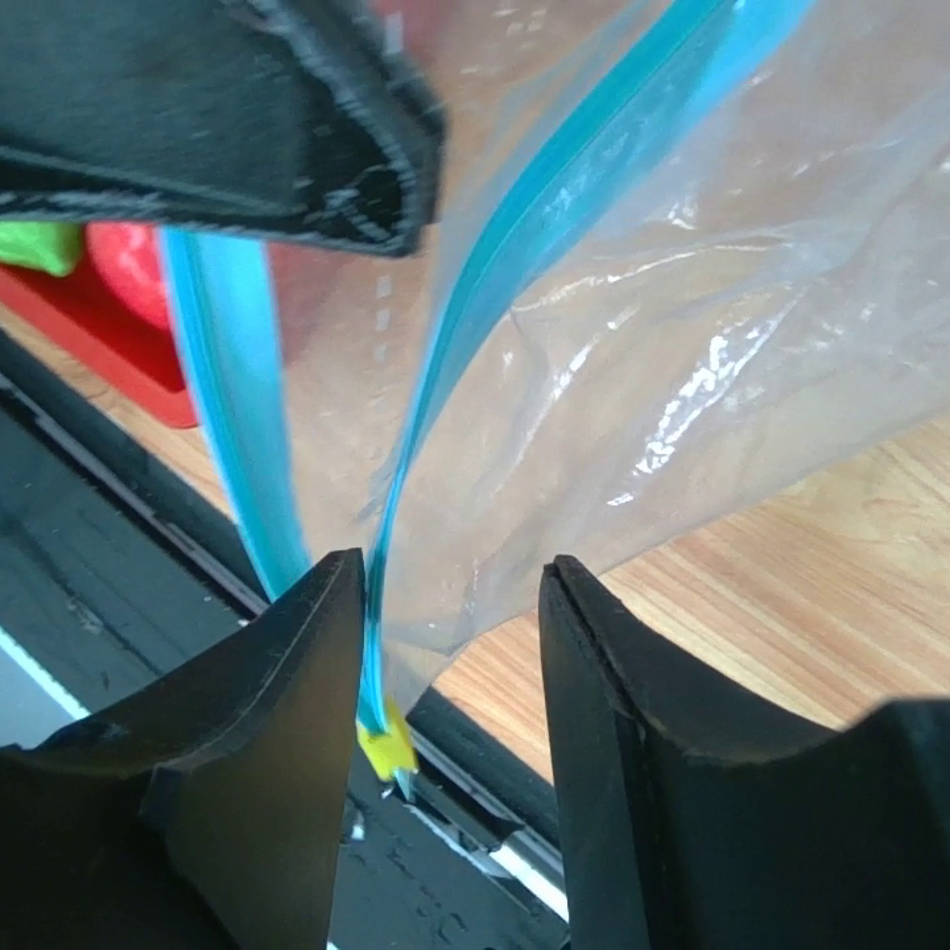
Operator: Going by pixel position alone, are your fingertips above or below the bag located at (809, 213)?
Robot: below
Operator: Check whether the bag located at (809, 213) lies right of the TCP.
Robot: yes
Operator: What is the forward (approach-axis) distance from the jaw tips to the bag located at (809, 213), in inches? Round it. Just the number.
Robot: 7
